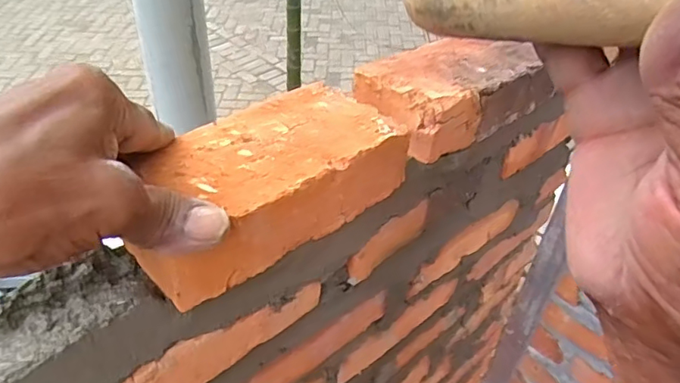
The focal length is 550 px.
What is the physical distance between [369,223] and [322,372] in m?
0.141

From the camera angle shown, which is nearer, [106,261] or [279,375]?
[106,261]

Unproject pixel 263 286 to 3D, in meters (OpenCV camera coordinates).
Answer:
(-0.041, 0.051, 0.292)

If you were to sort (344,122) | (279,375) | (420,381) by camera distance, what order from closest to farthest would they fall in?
(344,122), (279,375), (420,381)

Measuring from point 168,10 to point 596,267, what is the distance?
179.5 cm

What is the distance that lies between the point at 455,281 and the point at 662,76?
0.381 metres

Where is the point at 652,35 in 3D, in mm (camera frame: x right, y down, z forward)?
(87, -44, 152)

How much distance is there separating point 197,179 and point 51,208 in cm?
9.9

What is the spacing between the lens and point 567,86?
20.7cm

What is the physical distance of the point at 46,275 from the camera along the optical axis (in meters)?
0.264

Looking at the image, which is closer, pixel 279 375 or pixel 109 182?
pixel 109 182

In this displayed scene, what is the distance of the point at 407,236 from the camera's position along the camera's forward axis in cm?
38.4

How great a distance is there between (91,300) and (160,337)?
0.040 metres

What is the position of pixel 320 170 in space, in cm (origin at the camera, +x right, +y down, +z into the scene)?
(-1.0, -1.1, 28.1)

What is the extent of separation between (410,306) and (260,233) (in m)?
0.236

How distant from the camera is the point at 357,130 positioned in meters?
0.317

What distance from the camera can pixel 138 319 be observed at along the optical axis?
0.253 metres

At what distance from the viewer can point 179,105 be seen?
1.908 metres

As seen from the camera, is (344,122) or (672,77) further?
(344,122)

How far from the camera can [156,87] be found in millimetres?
1895

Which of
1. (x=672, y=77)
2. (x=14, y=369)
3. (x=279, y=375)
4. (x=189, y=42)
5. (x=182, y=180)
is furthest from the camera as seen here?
(x=189, y=42)

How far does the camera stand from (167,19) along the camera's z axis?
5.806 ft

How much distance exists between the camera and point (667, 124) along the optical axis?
6.15 inches
